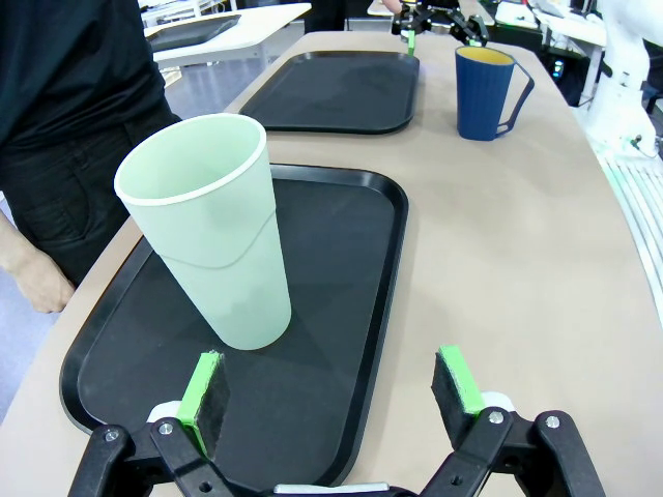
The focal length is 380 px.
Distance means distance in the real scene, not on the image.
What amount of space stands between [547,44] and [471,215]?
2340 mm

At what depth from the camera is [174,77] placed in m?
3.070

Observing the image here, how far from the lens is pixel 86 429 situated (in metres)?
0.227

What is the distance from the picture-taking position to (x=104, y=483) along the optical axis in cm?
7.2

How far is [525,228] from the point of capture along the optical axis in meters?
0.353

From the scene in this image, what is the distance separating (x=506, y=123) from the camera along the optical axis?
464mm

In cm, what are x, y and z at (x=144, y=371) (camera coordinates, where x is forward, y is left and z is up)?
(27.5, 15.5, -9.7)

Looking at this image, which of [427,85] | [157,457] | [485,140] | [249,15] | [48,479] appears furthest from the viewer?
[249,15]

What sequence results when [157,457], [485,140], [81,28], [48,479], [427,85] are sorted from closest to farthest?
[157,457]
[48,479]
[81,28]
[485,140]
[427,85]

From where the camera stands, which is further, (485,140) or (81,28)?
(485,140)

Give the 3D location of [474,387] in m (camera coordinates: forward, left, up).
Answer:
(0.106, -0.045, -0.041)

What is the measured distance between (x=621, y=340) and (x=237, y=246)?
0.322 m

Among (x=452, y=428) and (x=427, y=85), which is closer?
(x=452, y=428)

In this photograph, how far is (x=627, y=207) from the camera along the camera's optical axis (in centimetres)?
56.2

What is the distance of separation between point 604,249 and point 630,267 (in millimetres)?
37

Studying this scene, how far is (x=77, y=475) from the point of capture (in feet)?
0.234

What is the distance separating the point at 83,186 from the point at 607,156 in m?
1.001

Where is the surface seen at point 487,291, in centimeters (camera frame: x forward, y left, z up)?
(30.6, -13.6, -3.2)

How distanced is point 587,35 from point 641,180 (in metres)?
1.262

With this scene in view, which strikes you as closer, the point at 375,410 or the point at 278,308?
the point at 375,410

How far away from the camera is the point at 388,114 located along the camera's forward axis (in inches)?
20.50

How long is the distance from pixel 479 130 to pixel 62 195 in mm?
568

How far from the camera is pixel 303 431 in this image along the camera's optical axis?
23.8 cm
